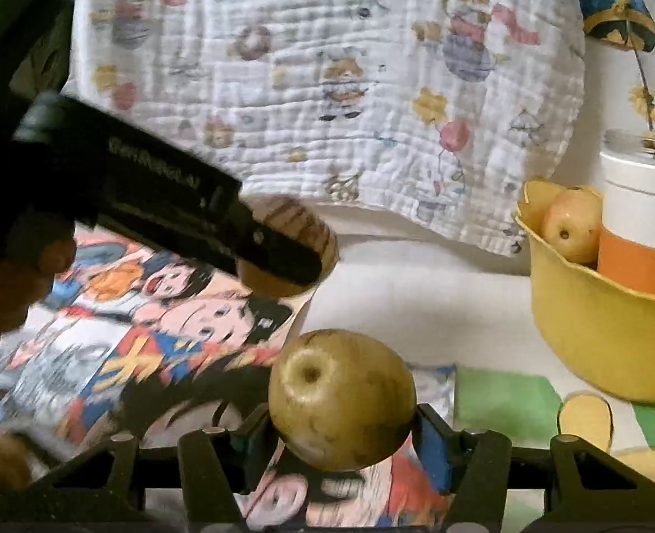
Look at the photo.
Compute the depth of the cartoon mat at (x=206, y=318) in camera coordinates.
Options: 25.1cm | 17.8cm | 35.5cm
35.5cm
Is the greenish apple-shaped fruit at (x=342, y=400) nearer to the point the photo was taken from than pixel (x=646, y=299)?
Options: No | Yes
Yes
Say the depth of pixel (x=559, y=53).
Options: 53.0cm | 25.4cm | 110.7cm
25.4cm
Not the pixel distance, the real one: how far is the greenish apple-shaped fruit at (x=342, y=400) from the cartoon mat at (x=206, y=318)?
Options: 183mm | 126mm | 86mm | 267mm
267mm
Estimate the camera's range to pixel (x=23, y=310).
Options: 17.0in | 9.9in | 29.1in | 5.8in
5.8in
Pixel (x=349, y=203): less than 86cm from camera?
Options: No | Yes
Yes
